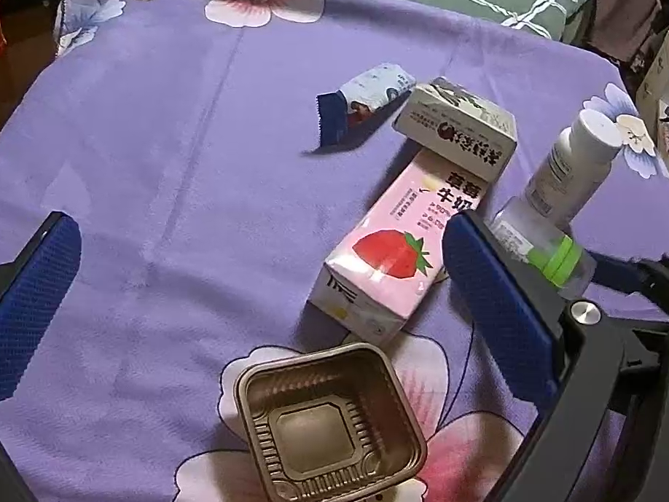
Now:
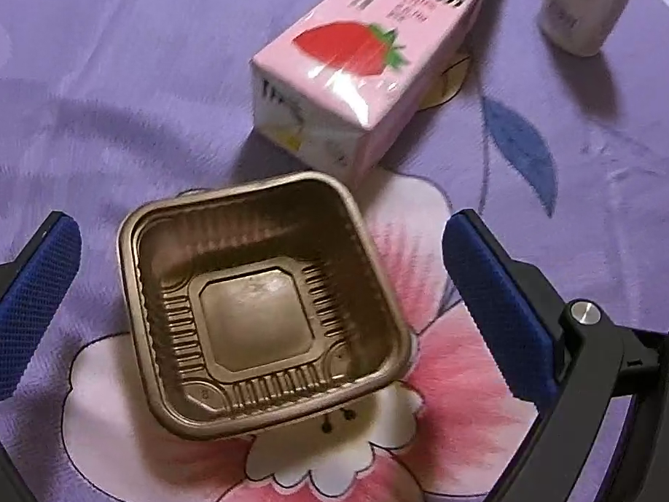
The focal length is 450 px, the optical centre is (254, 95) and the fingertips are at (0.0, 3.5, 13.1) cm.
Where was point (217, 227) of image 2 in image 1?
[292, 379]
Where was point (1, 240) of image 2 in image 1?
[106, 376]
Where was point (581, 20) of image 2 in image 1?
[555, 208]
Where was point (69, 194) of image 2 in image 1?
[164, 343]
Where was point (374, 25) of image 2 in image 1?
[409, 233]
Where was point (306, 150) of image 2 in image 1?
[350, 320]
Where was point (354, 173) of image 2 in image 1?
[386, 340]
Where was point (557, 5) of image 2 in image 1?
[537, 194]
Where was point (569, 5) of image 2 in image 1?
[547, 195]
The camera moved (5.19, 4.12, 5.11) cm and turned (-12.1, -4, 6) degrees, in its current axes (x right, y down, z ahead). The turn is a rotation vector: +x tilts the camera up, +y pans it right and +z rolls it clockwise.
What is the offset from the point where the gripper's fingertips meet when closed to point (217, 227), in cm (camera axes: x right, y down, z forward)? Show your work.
Match in image 1: (292, 379)
Lens distortion: too large to triangulate
Depth by eye ≈ 13.4 cm
Right of the camera ≈ -1.1 cm
Down from the camera ≈ 4.1 cm
From the fingertips = (right, down, depth) - fingertips = (-1.1, 4.1, 13.4) - (0.0, 3.5, 13.1) = (-1.1, 0.6, 0.3) cm
Between the fingers? yes
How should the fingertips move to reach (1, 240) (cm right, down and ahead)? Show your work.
Match in image 1: (106, 376)
Lens distortion: too large to triangulate
Depth by eye ≈ 14.4 cm
Right of the camera ≈ -9.6 cm
Down from the camera ≈ 5.5 cm
From the fingertips = (right, down, depth) - fingertips = (-9.6, 5.5, 14.4) - (0.0, 3.5, 13.1) = (-9.6, 2.0, 1.3) cm
Between the fingers? no
